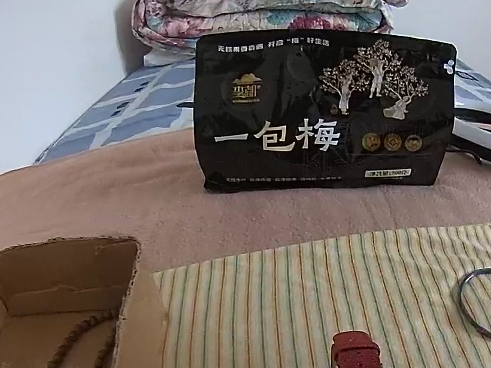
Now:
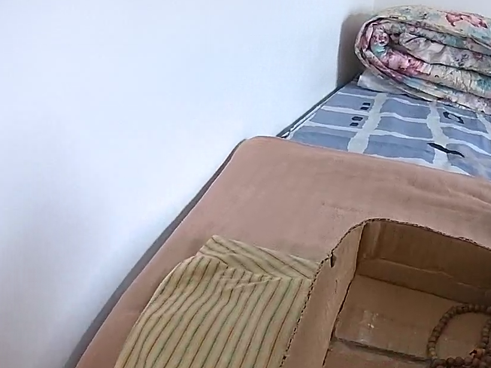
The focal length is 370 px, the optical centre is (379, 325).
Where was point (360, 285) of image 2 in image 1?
[9, 329]
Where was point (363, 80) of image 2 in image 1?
[148, 59]
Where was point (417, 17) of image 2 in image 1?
out of view
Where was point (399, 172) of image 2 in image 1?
[113, 156]
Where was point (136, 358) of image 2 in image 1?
out of view
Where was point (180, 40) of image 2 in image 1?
out of view
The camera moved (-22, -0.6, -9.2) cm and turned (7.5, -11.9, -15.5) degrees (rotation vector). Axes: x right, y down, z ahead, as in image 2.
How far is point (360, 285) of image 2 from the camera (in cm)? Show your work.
In image 1: (9, 329)
Lens distortion: too large to triangulate
Estimated depth ≈ 32.1 cm
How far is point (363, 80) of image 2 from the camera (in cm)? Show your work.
In image 1: (148, 59)
Lens distortion: too large to triangulate
Estimated depth ≈ 93.4 cm
